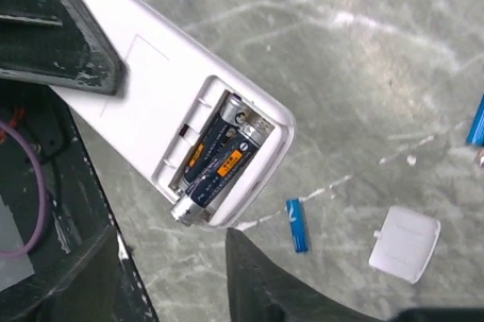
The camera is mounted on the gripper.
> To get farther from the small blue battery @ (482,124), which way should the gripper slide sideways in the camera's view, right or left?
left
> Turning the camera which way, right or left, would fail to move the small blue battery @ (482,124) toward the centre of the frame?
left
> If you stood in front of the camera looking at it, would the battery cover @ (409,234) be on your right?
no
